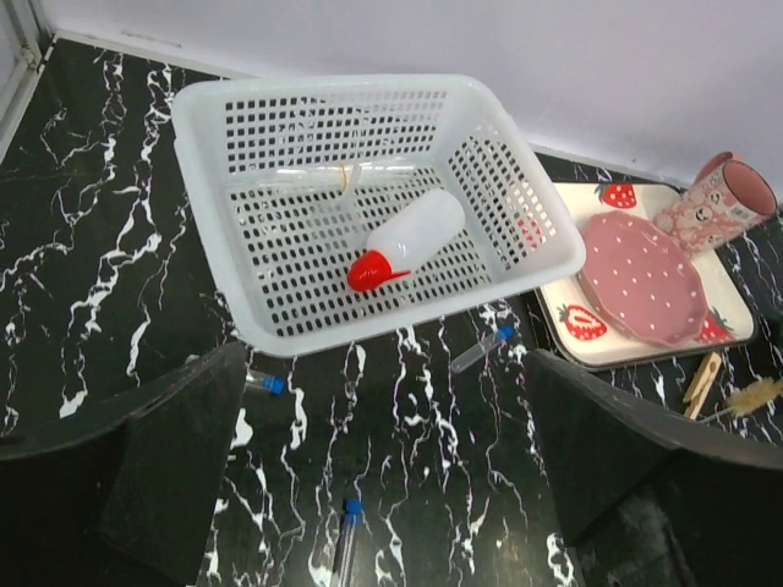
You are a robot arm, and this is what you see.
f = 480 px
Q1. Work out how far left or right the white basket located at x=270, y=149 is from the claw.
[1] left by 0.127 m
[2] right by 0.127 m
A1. 1

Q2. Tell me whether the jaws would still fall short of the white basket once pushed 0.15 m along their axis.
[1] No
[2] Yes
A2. 2

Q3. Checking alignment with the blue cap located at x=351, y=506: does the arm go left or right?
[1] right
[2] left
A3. 2

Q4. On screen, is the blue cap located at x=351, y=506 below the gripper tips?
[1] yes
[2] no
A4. 1

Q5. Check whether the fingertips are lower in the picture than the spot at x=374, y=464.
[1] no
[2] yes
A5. 1

